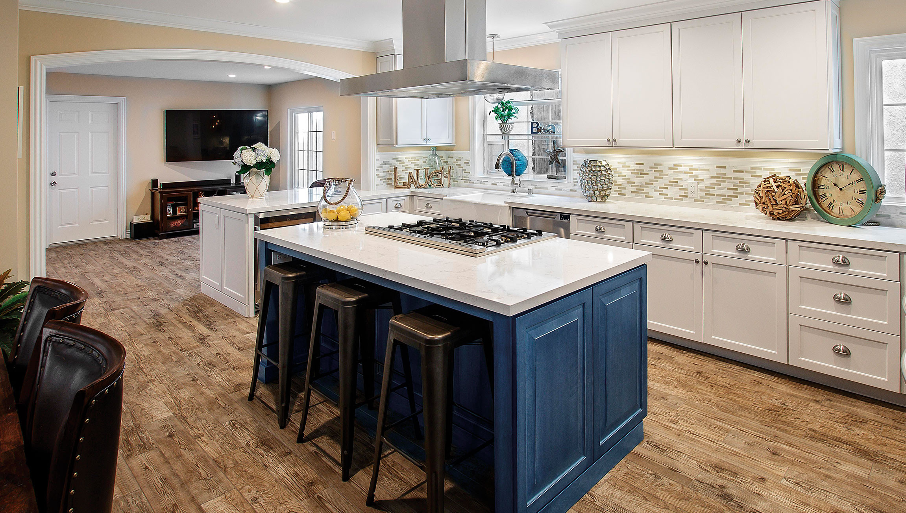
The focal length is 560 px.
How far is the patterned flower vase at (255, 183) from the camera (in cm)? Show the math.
Opposite edges: (254, 168), (254, 199)
Actual size ≈ 27.2 cm
Size in pixels = 199 - 168 = 31 px
Depth = focal length × actual size / size in pixels = 560 × 27.2 / 31 = 491.4 cm
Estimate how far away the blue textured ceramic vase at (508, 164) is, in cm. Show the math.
Opposite edges: (500, 162), (528, 162)
Actual size ≈ 26.9 cm
Size in pixels = 528 - 500 = 28 px
Depth = focal length × actual size / size in pixels = 560 × 26.9 / 28 = 538.0 cm
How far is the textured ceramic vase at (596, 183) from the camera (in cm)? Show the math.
Opposite edges: (595, 160), (595, 202)
Actual size ≈ 35.2 cm
Size in pixels = 202 - 160 = 42 px
Depth = focal length × actual size / size in pixels = 560 × 35.2 / 42 = 469.3 cm
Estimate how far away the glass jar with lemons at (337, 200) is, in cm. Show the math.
Opposite edges: (340, 178), (340, 228)
Actual size ≈ 31.5 cm
Size in pixels = 228 - 178 = 50 px
Depth = focal length × actual size / size in pixels = 560 × 31.5 / 50 = 352.8 cm
